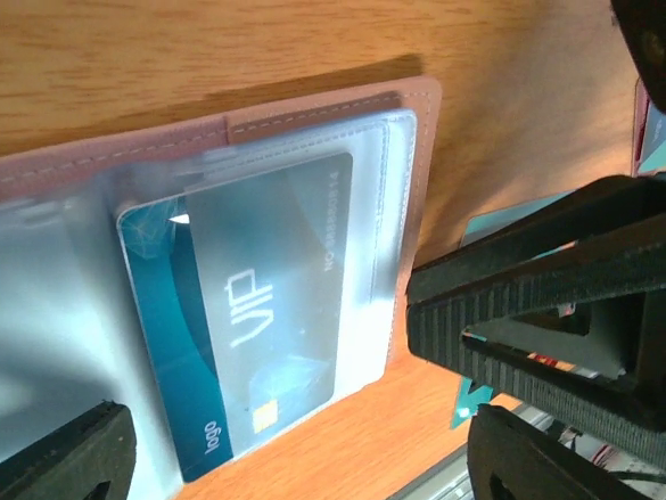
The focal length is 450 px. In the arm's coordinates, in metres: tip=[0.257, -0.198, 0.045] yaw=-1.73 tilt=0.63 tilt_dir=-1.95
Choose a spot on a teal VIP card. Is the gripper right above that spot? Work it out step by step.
Teal VIP card: at (222, 330)
Where the gripper would land: (241, 355)
Offset right in the picture: about -0.005 m
Offset up in the picture: about 0.010 m
Picture right, in the arm's axes = (cos(yaw), sin(yaw)) = (cos(-1.73), sin(-1.73)) = (-0.159, -0.987)
Picture up, in the arm's axes = (-sin(yaw), cos(yaw)) = (0.987, -0.159)
Move = offset right * picture right + offset up * picture up = -0.005 * (-0.159, -0.987) + 0.010 * (0.987, -0.159) = (0.011, 0.003) m
Target = tip + move = (0.257, -0.198) + (0.011, 0.003) = (0.268, -0.195) m
Length of the move = sqrt(0.011^2 + 0.003^2) = 0.011 m
Lined up (within 0.02 m)? 0.011 < 0.02, so yes
